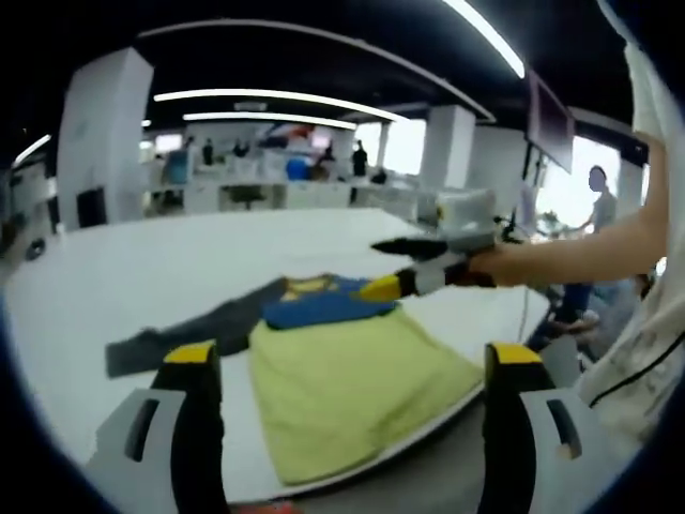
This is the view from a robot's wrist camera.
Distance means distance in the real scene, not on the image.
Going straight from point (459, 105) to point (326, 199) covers 3.51 m.
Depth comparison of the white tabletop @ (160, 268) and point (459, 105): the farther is point (459, 105).
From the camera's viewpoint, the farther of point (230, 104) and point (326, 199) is point (230, 104).
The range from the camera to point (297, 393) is 0.27 m.
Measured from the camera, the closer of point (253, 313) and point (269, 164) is point (253, 313).
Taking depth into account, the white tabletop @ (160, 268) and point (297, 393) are 0.55 m apart.
